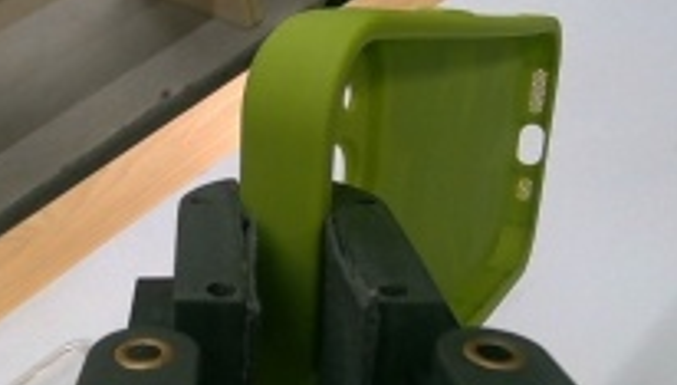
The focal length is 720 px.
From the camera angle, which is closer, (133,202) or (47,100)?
(133,202)

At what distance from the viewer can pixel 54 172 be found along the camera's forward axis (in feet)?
4.95

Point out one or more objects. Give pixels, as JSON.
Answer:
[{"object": "phone case", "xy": [402, 166]}]

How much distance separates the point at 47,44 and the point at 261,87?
2.03 m

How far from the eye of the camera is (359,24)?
9.7 centimetres

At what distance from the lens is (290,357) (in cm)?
9.8

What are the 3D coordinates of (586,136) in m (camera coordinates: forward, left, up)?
(0.471, -0.148, 0.034)

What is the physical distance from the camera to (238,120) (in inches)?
21.94

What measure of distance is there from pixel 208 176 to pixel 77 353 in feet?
0.51

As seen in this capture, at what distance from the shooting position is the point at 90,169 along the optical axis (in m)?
1.50

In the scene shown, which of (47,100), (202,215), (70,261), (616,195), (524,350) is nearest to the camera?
(524,350)

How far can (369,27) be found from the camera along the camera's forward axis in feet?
0.32

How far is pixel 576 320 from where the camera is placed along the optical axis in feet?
1.23

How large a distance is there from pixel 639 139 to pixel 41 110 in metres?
1.53

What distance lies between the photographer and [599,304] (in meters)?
0.38

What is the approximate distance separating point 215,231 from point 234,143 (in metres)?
0.45

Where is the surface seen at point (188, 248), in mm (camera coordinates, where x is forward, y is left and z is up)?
(87, 19, -7)

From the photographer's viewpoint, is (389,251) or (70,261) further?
(70,261)
